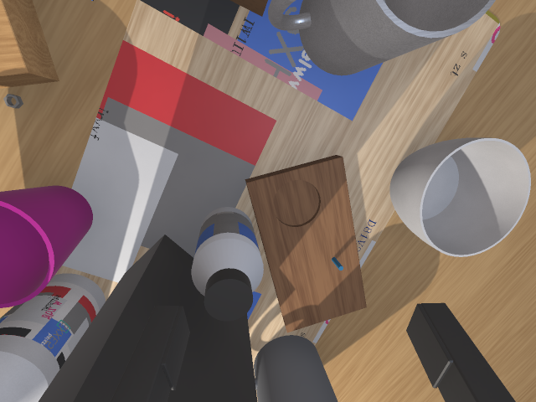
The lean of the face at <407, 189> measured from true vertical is 6 degrees.
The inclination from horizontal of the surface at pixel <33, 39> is 90 degrees.
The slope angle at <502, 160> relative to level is 85 degrees.
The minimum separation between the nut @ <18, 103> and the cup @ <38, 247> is 6 cm.
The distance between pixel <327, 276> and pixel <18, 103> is 31 cm.
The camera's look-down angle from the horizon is 72 degrees.
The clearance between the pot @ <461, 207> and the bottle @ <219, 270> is 14 cm.
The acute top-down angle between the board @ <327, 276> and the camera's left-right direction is 76 degrees.
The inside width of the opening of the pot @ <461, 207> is 10 cm.
